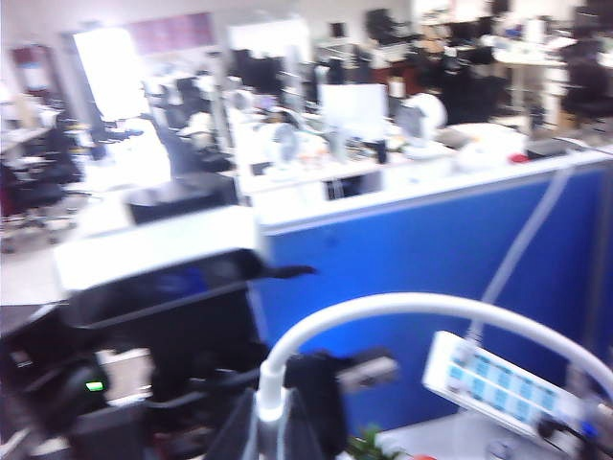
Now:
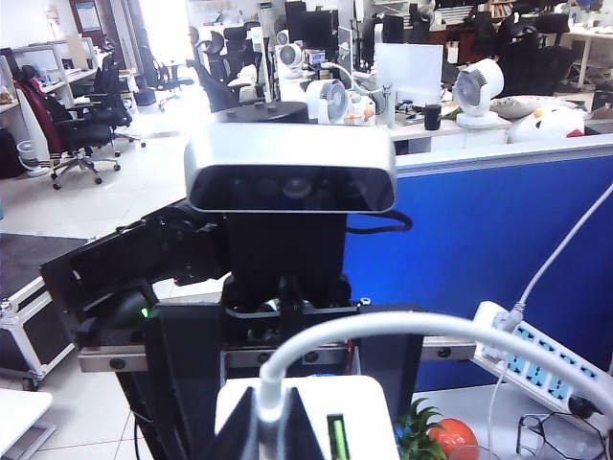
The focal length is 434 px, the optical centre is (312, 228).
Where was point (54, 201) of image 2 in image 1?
[7, 266]
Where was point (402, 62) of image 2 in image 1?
[348, 102]
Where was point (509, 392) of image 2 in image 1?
[472, 421]
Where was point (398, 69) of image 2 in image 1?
[345, 109]
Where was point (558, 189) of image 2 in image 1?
[490, 218]
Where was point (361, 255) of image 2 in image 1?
[313, 299]
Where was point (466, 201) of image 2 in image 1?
[407, 237]
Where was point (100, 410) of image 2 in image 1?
out of view
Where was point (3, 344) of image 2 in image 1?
out of view
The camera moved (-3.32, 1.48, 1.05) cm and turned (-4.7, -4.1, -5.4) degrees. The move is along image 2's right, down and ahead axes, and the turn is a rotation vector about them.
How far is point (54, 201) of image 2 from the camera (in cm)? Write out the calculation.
Match in image 1: (7, 266)
Lens distortion: small
Without the rotation = (7, 266) rotated by (4.7, 4.1, 5.4) degrees = (51, 203)
Shift in x = 51 − 54 = -3 px, too small to triangulate
Depth ≈ 340.0 cm
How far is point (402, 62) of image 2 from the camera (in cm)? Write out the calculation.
Match in image 1: (348, 102)
Lens distortion: small
Without the rotation = (348, 102) rotated by (4.7, 4.1, 5.4) degrees = (395, 67)
Shift in x = 395 − 402 = -7 px, too small to triangulate
Depth ≈ 240.7 cm
